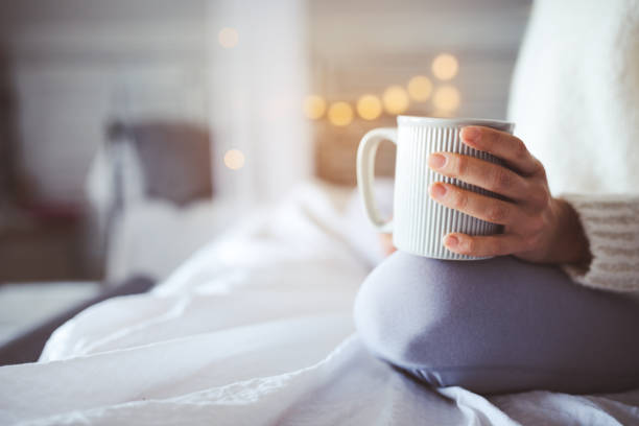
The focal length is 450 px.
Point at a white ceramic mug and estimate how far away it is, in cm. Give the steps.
Location: (418, 179)
Edges: (418, 118), (426, 256)
Size in pixels = √((426 - 418)² + (256 - 118)²) = 138 px
Actual size ≈ 9.2 cm
Distance = focal length · actual size / size in pixels = 450 · 9.2 / 138 = 30.0 cm
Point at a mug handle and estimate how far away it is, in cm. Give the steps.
Location: (370, 173)
Edges: (372, 129), (377, 230)
Size in pixels = √((377 - 372)² + (230 - 129)²) = 101 px
Actual size ≈ 7.9 cm
Distance = focal length · actual size / size in pixels = 450 · 7.9 / 101 = 35.2 cm
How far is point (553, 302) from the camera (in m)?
0.33
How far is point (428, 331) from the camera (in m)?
0.31
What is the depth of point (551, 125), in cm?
46.9
